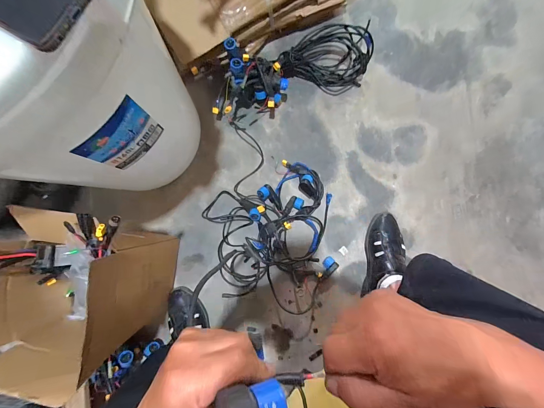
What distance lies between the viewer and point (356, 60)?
69.4 centimetres

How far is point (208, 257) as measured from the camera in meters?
0.704

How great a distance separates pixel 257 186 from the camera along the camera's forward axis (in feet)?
2.343

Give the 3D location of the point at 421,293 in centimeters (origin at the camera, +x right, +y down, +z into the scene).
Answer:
(29.3, 17.6, 48.5)

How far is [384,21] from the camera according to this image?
747mm

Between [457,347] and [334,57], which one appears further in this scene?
[334,57]

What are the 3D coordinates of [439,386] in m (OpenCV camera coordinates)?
(0.112, 0.122, 0.165)

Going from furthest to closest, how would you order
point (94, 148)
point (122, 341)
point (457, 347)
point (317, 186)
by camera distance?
point (317, 186) > point (122, 341) > point (94, 148) > point (457, 347)

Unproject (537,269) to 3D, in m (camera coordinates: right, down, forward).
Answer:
(0.727, 0.179, 0.677)

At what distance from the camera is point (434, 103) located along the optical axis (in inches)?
29.08

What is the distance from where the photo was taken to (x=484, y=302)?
14.99 inches

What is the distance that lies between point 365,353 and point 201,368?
0.385ft

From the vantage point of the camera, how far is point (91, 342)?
37.3cm

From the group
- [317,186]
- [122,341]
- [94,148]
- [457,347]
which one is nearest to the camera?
[457,347]

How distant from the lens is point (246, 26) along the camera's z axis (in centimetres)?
64.7

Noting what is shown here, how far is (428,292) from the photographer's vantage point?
0.473 m

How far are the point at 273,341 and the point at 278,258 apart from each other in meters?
0.231

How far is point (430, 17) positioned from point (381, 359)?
1.007m

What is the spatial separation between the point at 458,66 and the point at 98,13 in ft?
3.000

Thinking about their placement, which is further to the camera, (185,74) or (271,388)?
(185,74)

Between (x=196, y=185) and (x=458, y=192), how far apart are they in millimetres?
756

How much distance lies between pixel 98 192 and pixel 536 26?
1394 mm
